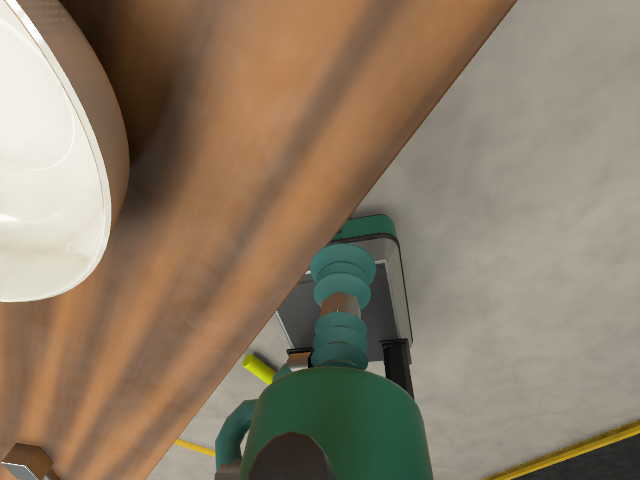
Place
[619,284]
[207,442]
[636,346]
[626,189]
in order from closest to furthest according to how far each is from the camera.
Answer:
1. [626,189]
2. [619,284]
3. [636,346]
4. [207,442]

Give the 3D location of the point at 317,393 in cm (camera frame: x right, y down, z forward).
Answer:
(0.0, 3.0, 6.4)

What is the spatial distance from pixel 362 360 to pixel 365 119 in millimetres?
103

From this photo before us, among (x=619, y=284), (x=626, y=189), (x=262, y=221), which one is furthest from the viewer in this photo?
(x=619, y=284)

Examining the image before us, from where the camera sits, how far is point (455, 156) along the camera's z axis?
1013mm

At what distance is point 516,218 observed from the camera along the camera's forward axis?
3.669ft

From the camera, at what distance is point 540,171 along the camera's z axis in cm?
101.8

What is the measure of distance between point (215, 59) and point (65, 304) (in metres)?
0.210

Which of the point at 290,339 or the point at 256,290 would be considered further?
the point at 290,339

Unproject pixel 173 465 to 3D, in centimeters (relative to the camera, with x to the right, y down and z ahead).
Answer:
(-118.3, 182.1, 263.0)

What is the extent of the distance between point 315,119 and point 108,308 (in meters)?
0.201

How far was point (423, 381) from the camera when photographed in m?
1.701

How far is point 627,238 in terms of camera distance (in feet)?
3.699

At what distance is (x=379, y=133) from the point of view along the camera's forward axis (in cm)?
14.7

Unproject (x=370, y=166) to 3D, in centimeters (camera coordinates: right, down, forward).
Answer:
(2.4, -3.5, 15.6)

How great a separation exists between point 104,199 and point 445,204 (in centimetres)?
112.2

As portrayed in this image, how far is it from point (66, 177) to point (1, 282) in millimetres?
57

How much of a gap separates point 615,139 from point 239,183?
1.220 m

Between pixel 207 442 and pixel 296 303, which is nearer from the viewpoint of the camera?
pixel 296 303

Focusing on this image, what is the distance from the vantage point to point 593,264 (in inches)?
47.25

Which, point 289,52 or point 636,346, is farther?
point 636,346

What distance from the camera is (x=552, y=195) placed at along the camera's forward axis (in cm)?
106.0

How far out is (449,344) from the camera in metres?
1.518
